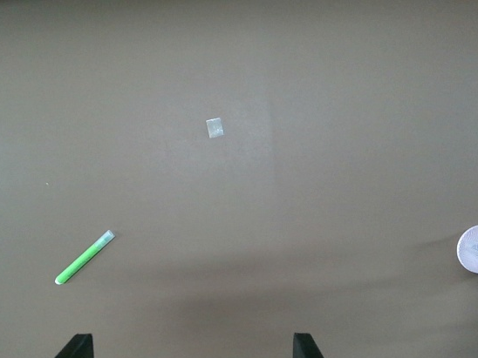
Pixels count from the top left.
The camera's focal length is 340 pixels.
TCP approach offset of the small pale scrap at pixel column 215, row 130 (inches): 16.2
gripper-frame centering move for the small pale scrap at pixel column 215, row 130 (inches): right by 0.4 and up by 6.4
